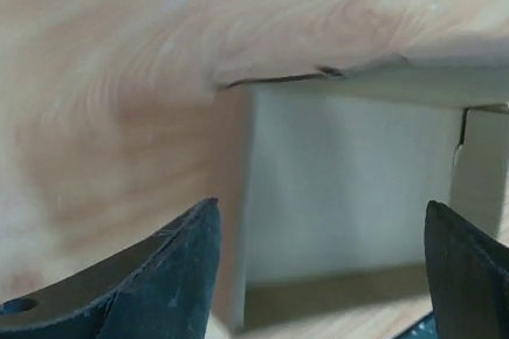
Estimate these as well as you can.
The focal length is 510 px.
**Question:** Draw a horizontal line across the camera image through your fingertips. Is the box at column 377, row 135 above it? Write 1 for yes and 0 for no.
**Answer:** 1.

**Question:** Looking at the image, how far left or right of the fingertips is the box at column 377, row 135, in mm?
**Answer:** Right 26 mm.

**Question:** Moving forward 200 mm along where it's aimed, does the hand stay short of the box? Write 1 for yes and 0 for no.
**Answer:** 0

